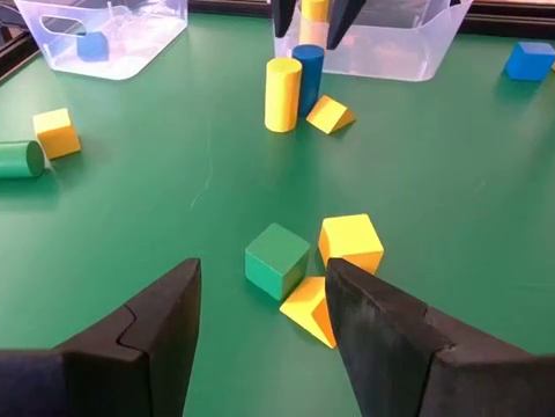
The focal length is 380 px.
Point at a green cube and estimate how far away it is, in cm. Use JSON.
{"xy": [276, 260], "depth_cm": 22.3}
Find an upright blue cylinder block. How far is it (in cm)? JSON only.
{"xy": [308, 71], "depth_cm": 33.5}
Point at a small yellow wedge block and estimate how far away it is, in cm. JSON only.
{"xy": [328, 114], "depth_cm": 35.4}
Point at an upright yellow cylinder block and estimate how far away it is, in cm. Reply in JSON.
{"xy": [282, 94], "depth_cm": 32.6}
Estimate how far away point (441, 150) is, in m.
0.333
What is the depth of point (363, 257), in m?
0.227
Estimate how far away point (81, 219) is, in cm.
29.4
